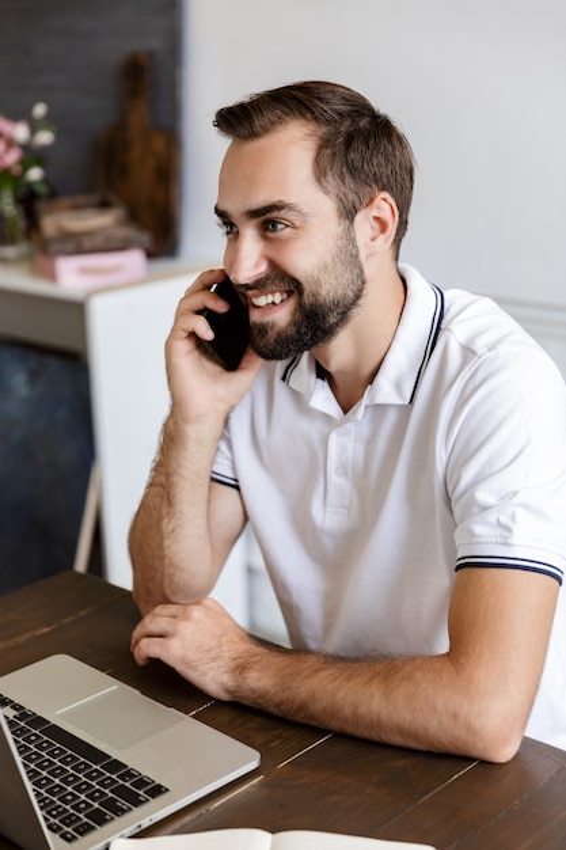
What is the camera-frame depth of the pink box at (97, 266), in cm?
272.1
